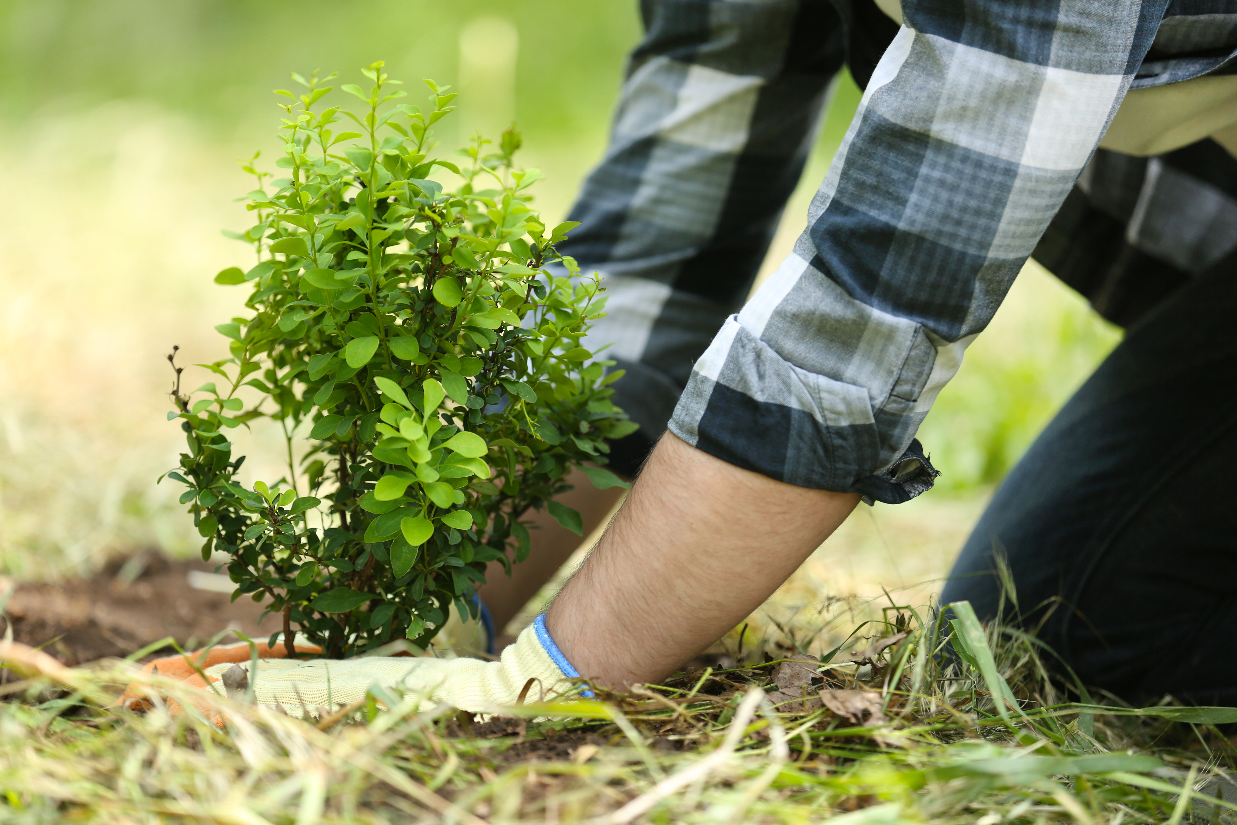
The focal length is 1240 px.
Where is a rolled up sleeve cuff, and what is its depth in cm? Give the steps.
Position in the image: (795, 423)
Edge pixels: (692, 379), (932, 480)
Apparent size = √((932 − 692)² + (480 − 379)²) = 260 px
Actual size ≈ 14.0 cm
Depth = focal length × actual size ÷ apparent size = 1240 × 14.0 ÷ 260 = 66.8 cm
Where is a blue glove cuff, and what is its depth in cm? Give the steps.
Position in the image: (556, 652)
Edge pixels: (533, 620), (589, 698)
Apparent size = √((589 − 533)² + (698 − 620)²) = 96 px
Actual size ≈ 5.5 cm
Depth = focal length × actual size ÷ apparent size = 1240 × 5.5 ÷ 96 = 71.0 cm
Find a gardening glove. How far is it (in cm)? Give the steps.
Position in the image: (402, 676)
Edge pixels: (168, 705), (573, 672)
Apparent size = √((573 − 168)² + (705 − 672)²) = 406 px
Actual size ≈ 23.1 cm
Depth = focal length × actual size ÷ apparent size = 1240 × 23.1 ÷ 406 = 70.6 cm
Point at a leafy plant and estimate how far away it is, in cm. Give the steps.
Position in the image: (391, 375)
Edge pixels: (356, 652), (431, 83)
Apparent size = √((431 − 356)² + (652 − 83)²) = 574 px
Actual size ≈ 32.1 cm
Depth = focal length × actual size ÷ apparent size = 1240 × 32.1 ÷ 574 = 69.3 cm
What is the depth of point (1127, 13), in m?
0.638
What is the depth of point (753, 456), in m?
0.664
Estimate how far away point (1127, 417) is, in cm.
104.6
